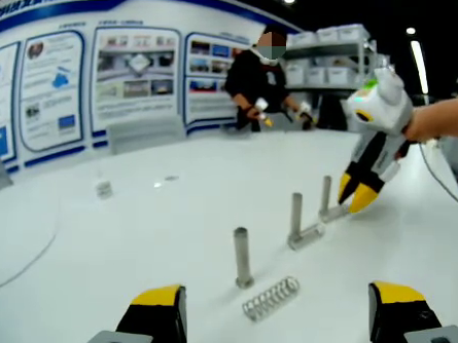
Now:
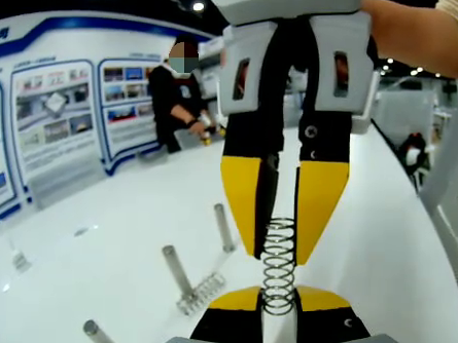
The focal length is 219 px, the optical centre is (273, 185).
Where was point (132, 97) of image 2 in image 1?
[216, 72]
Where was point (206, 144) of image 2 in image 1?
[286, 132]
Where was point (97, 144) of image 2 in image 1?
[174, 108]
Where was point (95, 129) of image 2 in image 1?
[175, 95]
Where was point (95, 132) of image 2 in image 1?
[174, 98]
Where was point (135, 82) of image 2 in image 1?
[221, 59]
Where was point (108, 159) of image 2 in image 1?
[183, 125]
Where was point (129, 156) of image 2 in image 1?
[205, 126]
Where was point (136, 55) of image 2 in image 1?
[225, 35]
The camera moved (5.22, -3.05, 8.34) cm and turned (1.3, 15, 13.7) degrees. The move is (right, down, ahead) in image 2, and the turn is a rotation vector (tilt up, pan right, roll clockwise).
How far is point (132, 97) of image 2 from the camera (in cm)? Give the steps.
Same point in image 1: (216, 72)
Lens distortion: too large to triangulate
Depth ≈ 190.4 cm
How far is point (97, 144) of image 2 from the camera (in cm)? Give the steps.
Same point in image 1: (174, 108)
Lens distortion: too large to triangulate
Depth ≈ 158.8 cm
